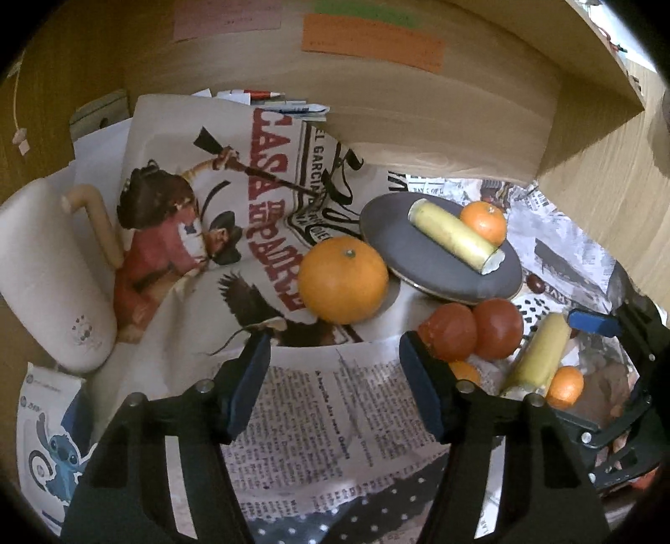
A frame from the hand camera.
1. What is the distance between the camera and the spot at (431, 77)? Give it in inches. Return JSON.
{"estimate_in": 11.4}
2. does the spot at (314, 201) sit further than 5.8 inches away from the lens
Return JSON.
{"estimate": true}
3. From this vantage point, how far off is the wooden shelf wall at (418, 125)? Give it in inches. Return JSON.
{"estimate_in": 13.5}
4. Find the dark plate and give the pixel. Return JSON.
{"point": [401, 250]}
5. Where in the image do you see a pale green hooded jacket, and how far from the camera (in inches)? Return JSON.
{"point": null, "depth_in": null}
